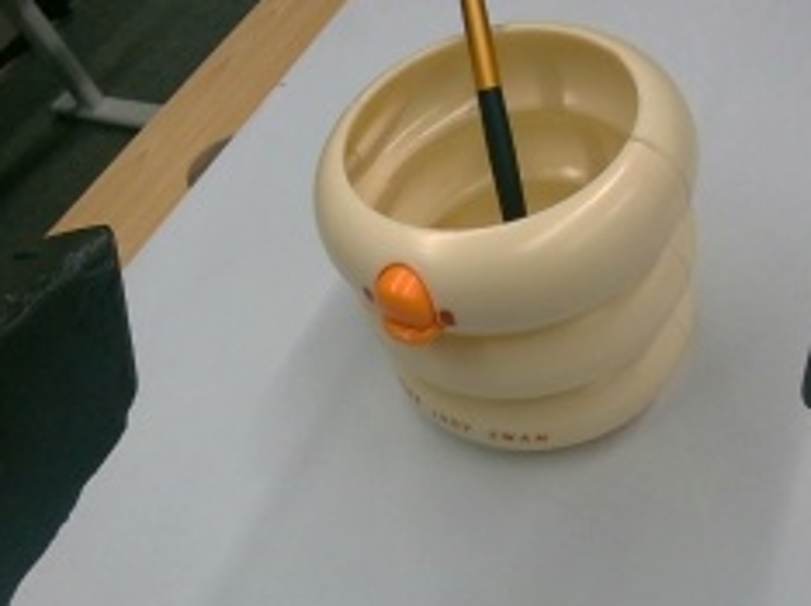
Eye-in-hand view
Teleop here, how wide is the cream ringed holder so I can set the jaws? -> 121mm
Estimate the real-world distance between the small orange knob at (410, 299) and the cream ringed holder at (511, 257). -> 26mm
